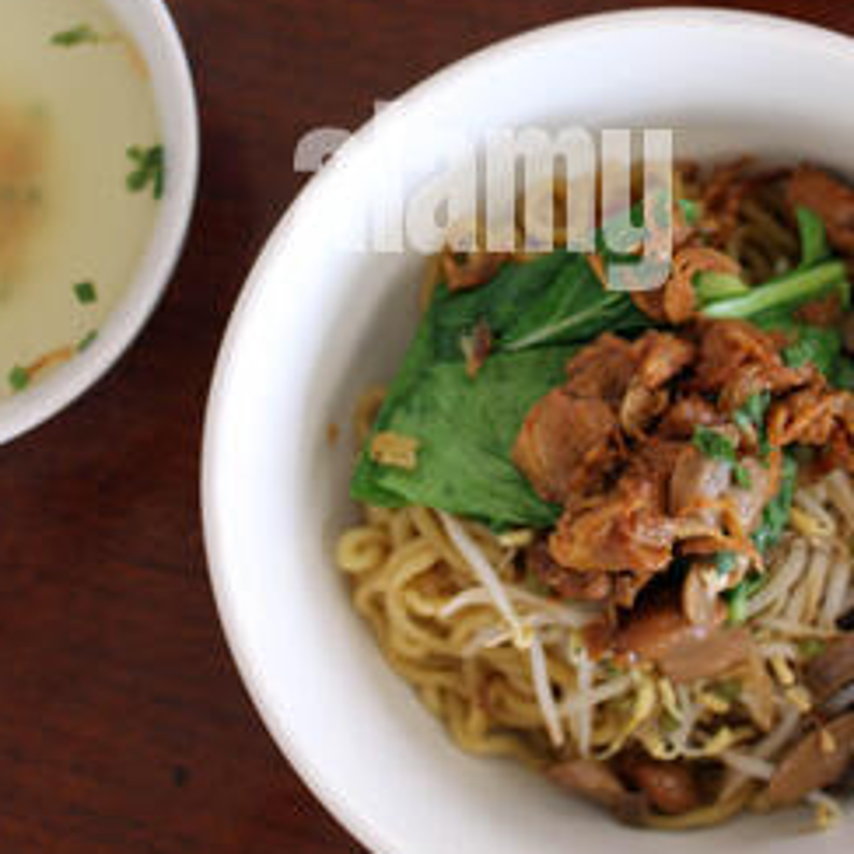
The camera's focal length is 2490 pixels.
Prompt: distance from camera to the sliced mushroom near <684, 642>, in inches?
Response: 18.3in

Prompt: what depth is the shredded chicken piece near <621, 519> at
(Unit: inches)
Response: 17.6in

Prompt: camera to the green leafy vegetable near <491, 393> distance pls
(Unit: inches)
Response: 18.9in

Prompt: So is the spot at <551, 694> further from the camera than 8in, would you say? (Y/N)
Response: Y

